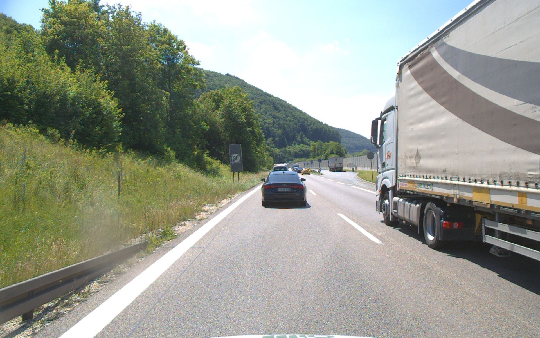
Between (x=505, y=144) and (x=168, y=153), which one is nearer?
(x=505, y=144)

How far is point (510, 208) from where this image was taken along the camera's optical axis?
621cm

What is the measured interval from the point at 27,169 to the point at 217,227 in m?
6.16

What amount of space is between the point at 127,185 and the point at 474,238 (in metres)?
16.1

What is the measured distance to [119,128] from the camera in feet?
95.6

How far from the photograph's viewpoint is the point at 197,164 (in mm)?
44087

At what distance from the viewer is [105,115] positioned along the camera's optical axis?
90.9ft

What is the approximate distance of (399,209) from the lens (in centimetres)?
1139

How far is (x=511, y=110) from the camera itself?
242 inches

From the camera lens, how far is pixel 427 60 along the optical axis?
925 cm

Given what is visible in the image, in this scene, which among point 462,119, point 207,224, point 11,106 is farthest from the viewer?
point 11,106

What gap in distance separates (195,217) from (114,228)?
4.54 m

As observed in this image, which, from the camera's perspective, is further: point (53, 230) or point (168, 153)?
point (168, 153)

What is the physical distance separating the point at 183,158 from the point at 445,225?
114 ft

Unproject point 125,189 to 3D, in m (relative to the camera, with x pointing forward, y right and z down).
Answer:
(19.90, -6.53, 0.97)

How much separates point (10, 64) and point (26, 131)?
239 inches

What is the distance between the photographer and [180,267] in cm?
715

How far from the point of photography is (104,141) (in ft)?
90.4

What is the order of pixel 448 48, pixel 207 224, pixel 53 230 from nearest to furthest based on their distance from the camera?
pixel 448 48 < pixel 53 230 < pixel 207 224

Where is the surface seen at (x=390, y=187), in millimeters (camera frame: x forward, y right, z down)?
(12897, 3292, 569)

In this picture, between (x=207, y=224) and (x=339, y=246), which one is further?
(x=207, y=224)

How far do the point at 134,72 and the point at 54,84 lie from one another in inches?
442

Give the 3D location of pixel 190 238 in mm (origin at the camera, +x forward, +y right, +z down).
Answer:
(10200, -1884, 1537)
